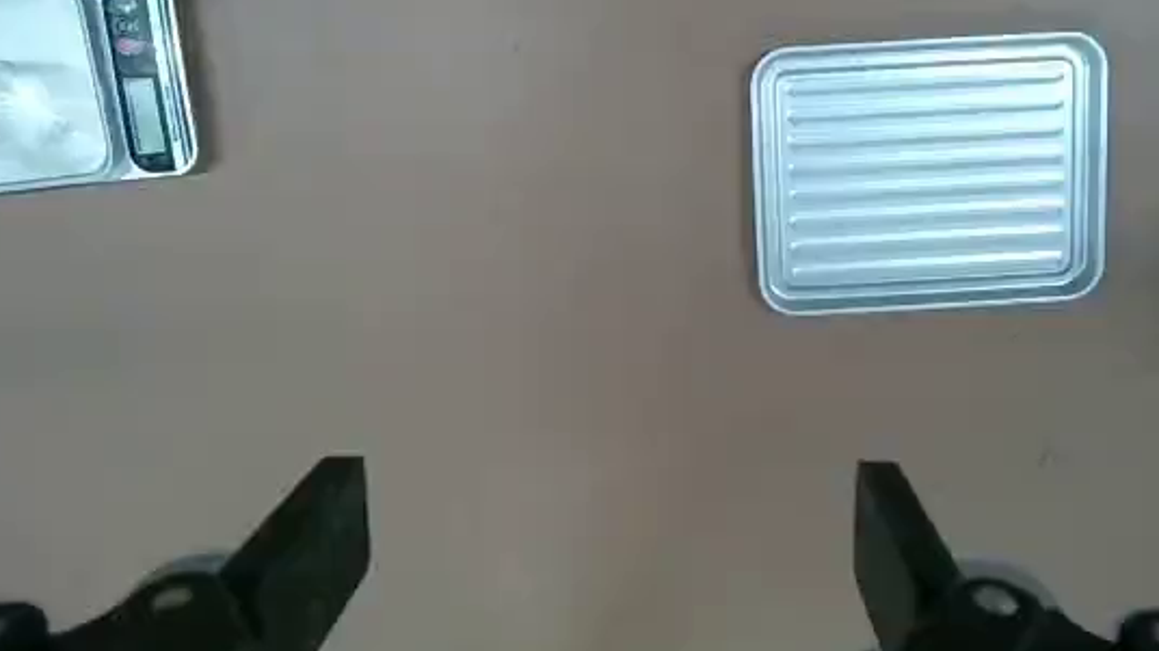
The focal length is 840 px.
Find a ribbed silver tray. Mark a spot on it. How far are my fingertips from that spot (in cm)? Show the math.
Where the fingertips would meet: pixel (616, 474), depth: about 15.6 cm
Ribbed silver tray: pixel (928, 174), depth: about 62.2 cm
Ahead = object depth - fingertip depth = 62.2 - 15.6 = 46.6 cm
Right of the fingertips: about 20.7 cm
Down from the fingertips: about -7.2 cm
Distance = sqrt(ahead^2 + right^2 + down^2) = sqrt(46.6^2 + 20.7^2 + (-7.2)^2) = 51.5 cm
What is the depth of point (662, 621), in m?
0.68
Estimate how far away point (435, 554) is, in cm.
67.4
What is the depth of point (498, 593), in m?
0.68
